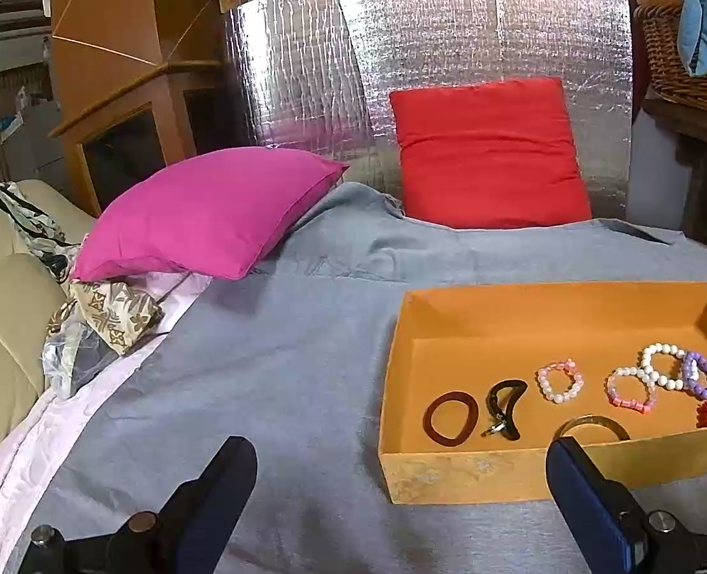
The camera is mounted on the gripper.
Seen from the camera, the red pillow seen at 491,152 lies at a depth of 0.751 meters.
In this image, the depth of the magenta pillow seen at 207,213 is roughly 0.471 meters.
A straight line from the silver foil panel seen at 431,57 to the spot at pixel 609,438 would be 0.876 meters long.
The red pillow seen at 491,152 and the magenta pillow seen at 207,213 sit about 0.578 meters from each other.
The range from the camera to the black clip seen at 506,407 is 0.293 meters.
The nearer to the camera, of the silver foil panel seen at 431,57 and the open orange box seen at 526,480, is the open orange box.
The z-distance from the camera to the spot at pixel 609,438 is 0.236 meters.
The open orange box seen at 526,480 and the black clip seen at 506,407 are 0.091 meters apart.
